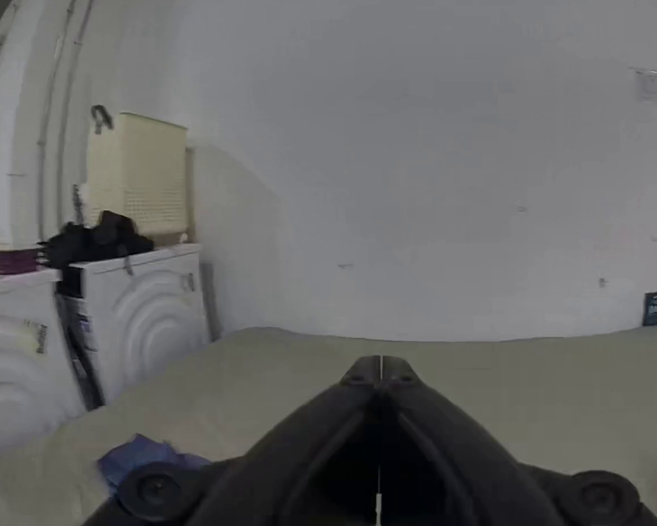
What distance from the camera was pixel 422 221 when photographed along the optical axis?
1.092 meters

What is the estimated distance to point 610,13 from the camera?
678mm

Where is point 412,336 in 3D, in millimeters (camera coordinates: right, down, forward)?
(305, 281, 1165)

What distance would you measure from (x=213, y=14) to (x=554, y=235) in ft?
6.036

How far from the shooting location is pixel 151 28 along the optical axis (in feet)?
4.508

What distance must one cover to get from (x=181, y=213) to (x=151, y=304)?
448 millimetres

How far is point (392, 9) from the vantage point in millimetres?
983

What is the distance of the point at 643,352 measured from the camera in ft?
2.171

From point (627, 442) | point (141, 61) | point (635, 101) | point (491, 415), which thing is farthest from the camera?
point (141, 61)

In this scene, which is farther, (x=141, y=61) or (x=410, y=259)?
(x=141, y=61)

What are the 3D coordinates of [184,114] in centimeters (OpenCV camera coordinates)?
(-71.5, -67.7, 135.3)

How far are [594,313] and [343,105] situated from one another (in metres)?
1.261

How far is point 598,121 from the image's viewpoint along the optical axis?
81.4cm

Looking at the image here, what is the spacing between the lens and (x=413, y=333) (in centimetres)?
116.1

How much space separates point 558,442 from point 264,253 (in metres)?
1.173

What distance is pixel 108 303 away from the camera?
827 mm

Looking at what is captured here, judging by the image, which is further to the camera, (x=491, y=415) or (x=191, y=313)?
(x=191, y=313)

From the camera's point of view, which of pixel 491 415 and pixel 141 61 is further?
pixel 141 61

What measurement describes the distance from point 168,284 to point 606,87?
5.927ft

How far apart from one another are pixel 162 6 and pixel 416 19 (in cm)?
150.0

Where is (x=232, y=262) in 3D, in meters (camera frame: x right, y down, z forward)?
(-0.419, 0.005, 1.377)

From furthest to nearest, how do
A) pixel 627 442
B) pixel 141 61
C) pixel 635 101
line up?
pixel 141 61 > pixel 635 101 > pixel 627 442

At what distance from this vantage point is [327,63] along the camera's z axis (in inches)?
43.39
